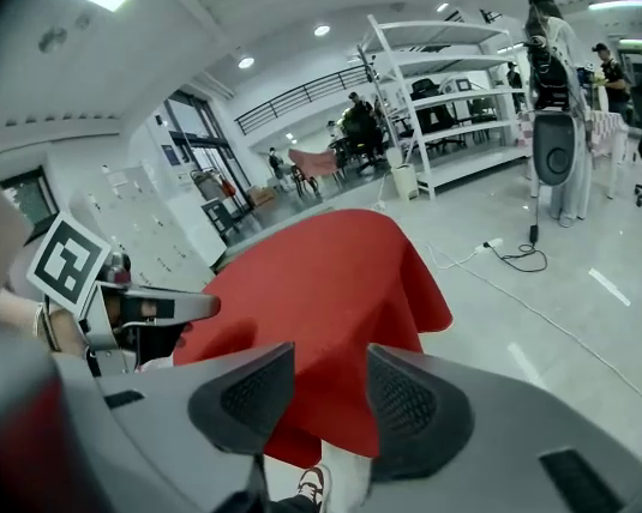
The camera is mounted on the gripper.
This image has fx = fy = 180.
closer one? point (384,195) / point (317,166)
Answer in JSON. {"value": "point (384,195)"}
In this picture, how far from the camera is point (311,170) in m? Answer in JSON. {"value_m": 2.70}
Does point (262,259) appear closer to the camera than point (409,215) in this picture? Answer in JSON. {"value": true}
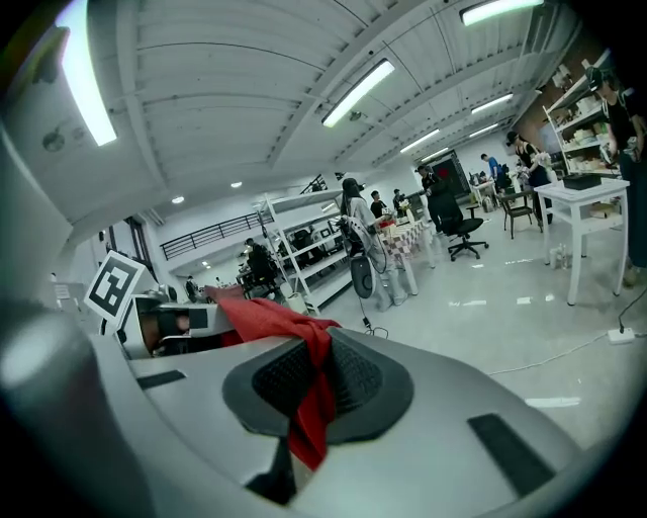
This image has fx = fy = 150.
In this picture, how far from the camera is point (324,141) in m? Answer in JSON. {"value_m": 2.64}
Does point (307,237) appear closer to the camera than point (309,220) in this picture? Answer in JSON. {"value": false}
